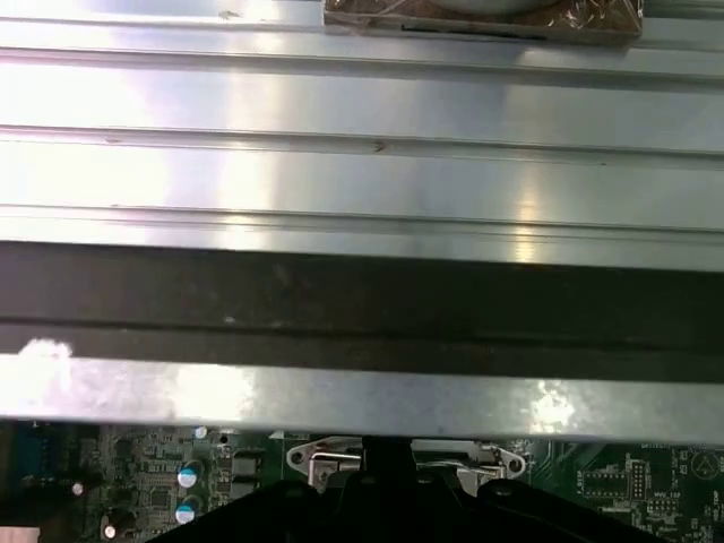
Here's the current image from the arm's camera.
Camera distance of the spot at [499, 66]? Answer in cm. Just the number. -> 22.8
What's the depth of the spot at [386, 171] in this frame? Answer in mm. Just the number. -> 231
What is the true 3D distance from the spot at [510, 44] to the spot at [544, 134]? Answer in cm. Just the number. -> 4.9
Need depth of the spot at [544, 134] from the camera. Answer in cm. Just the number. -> 23.0
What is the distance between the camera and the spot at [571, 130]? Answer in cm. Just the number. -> 23.0
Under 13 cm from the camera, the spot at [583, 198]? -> No.
